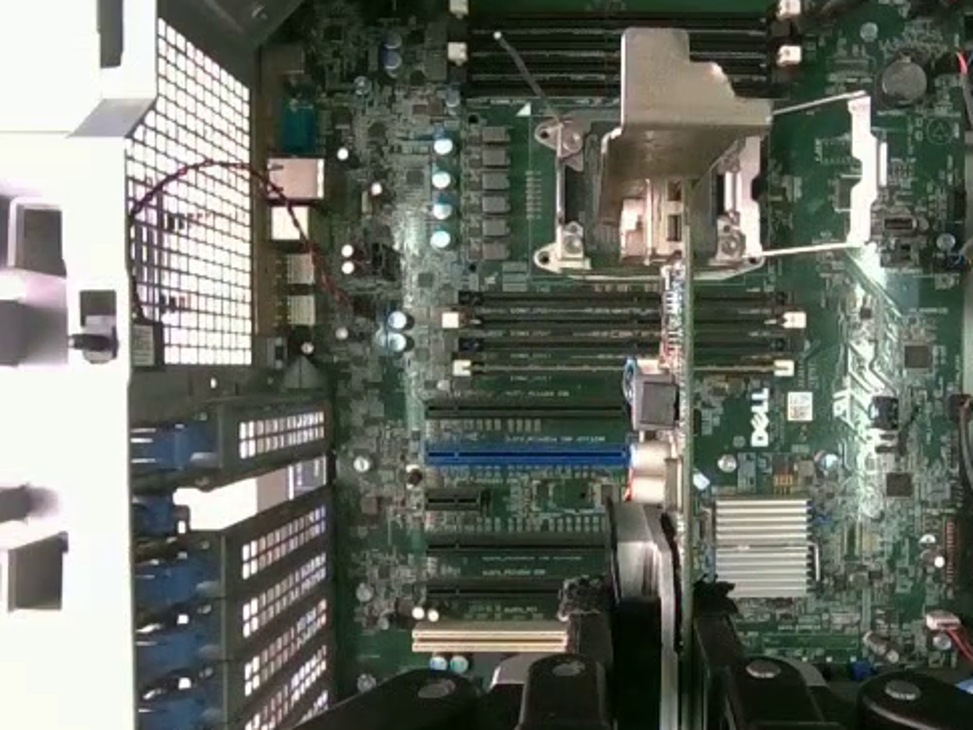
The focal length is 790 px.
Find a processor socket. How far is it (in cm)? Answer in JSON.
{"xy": [734, 196], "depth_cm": 34.8}
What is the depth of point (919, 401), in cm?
35.7
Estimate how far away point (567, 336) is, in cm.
35.4
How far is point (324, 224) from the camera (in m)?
0.346
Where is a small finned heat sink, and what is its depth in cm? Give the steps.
Location: (760, 543)
Endpoints: (763, 499), (763, 598)
Span in the image = 598 - 499 = 99 px
Actual span ≈ 4.5 cm
Depth = focal length × actual span / span in the image = 790 × 4.5 / 99 = 35.9 cm
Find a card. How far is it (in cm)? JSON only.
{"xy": [648, 596], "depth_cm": 14.3}
